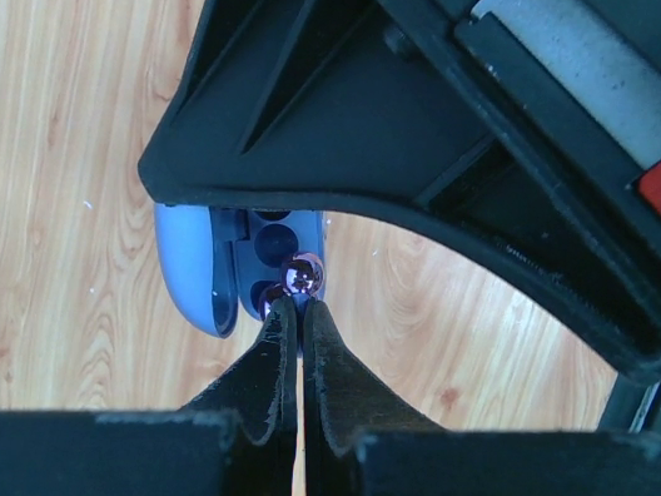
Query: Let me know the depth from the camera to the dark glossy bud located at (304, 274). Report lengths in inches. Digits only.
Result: 5.9
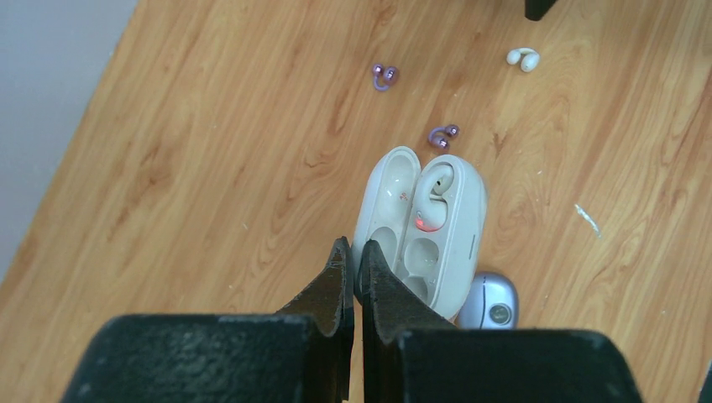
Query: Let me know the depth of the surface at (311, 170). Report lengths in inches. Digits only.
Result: 14.9
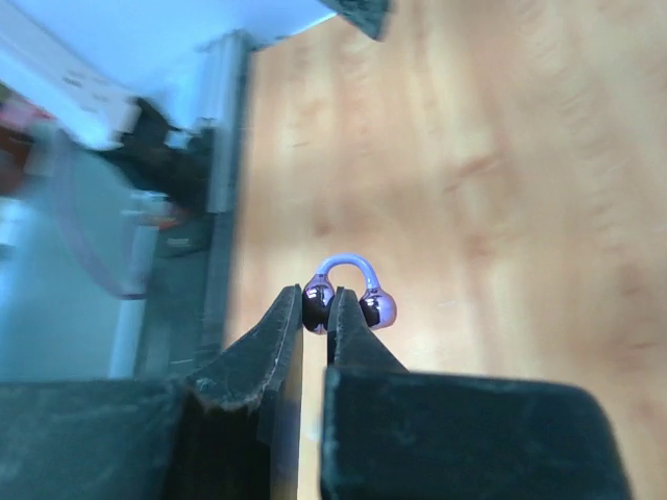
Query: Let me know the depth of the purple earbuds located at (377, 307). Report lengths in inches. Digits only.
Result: 5.5
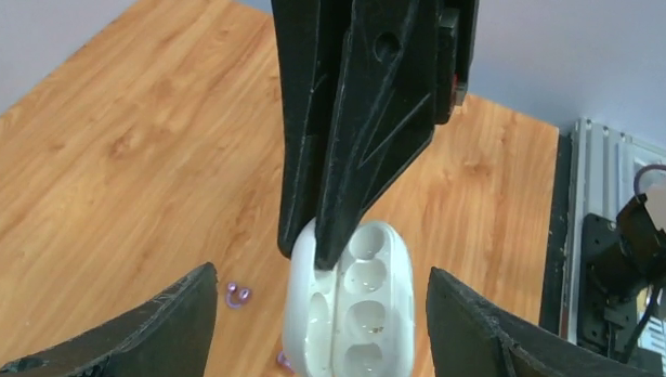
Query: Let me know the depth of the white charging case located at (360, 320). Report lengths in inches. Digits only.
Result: 6.3
